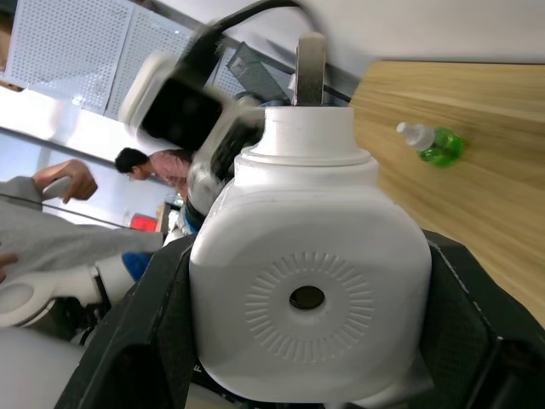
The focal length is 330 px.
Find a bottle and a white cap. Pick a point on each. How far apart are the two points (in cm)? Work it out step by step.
Bottle: pixel (439, 146), depth ≈ 37.0 cm
White cap: pixel (419, 135), depth ≈ 36.3 cm
Difference in the image plane ≈ 2.8 cm
Depth difference = 37.0 - 36.3 = 0.7 cm
Straight-line distance = √(difference in the image plane² + depth difference²) = √(2.8² + 0.7²) = 2.9 cm
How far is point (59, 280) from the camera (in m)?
0.33
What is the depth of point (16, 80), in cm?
118.8
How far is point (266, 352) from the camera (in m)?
0.08
